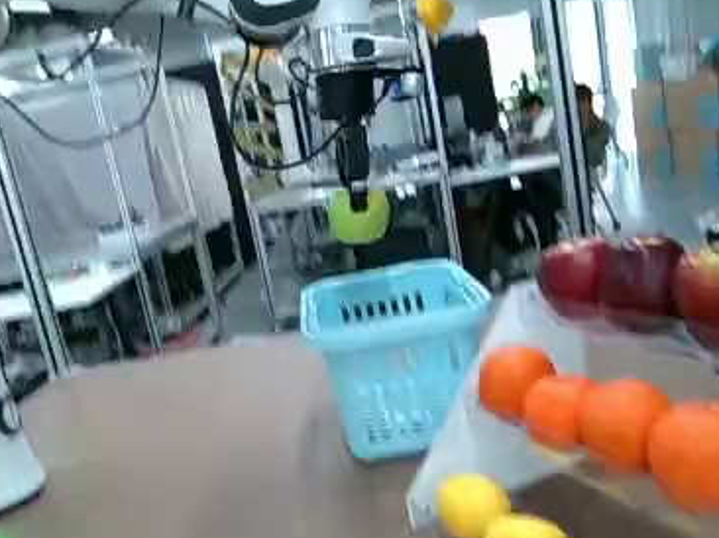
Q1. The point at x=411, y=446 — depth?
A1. about 93.0 centimeters

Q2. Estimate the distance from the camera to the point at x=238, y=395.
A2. about 132.6 centimeters

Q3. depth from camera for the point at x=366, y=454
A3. about 93.3 centimeters

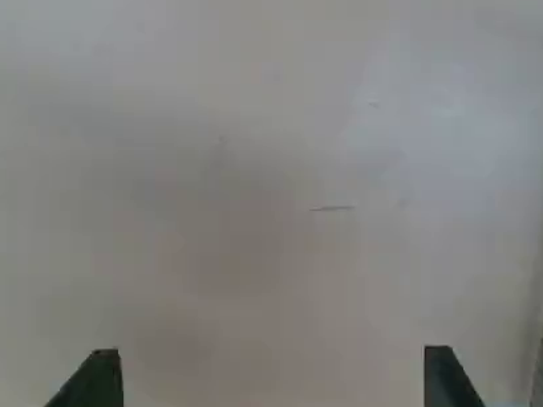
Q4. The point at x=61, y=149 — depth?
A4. about 55.4 centimeters

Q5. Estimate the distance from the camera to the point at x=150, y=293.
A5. about 55.6 centimeters

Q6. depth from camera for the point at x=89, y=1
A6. about 53.0 centimeters

